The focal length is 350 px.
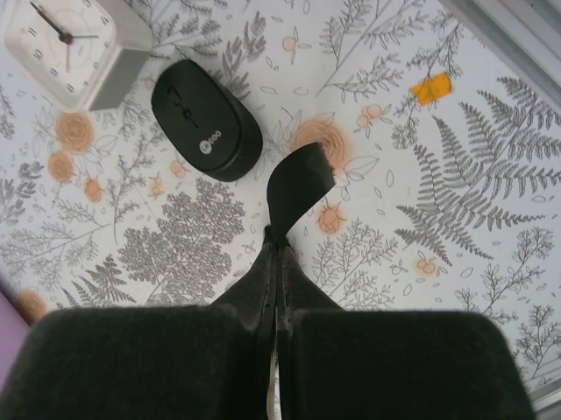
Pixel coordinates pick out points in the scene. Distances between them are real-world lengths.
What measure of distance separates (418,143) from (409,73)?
0.048 metres

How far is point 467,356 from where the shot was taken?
0.103 ft

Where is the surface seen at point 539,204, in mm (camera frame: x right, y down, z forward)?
(176, -3, 233)

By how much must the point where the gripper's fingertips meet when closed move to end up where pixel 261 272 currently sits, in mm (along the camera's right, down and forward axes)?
(-5, 1, -41)

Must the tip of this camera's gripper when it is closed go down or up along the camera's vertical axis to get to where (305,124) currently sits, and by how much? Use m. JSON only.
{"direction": "up", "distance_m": 0.082}

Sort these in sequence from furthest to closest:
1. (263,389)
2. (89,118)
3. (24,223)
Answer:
1. (24,223)
2. (89,118)
3. (263,389)

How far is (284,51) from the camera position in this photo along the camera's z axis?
24.7 cm

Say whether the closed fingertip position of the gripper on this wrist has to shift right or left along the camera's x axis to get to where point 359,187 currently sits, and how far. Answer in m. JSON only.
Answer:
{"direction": "right", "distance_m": 0.060}

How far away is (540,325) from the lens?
254 millimetres

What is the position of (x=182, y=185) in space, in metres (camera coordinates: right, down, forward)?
(-0.085, -0.020, 0.295)

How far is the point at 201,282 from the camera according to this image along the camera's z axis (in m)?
0.317

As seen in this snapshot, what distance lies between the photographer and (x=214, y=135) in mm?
244

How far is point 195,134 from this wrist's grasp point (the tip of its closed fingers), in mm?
138

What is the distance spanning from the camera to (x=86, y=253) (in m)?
0.341

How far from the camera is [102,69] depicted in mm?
243

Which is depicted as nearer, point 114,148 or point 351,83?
point 351,83

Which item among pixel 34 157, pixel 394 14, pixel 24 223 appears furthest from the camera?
pixel 24 223

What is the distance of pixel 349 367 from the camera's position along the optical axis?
0.101ft

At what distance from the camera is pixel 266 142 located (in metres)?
0.267

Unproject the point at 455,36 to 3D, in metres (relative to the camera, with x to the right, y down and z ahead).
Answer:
(0.111, -0.111, 0.220)

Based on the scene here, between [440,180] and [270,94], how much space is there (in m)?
0.139

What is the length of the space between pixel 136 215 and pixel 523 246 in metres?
0.315

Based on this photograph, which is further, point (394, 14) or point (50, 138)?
point (50, 138)

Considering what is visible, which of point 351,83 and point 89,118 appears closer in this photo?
point 351,83

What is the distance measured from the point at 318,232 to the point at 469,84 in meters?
0.147

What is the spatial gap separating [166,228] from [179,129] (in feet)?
0.326

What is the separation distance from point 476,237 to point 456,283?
3.9 centimetres
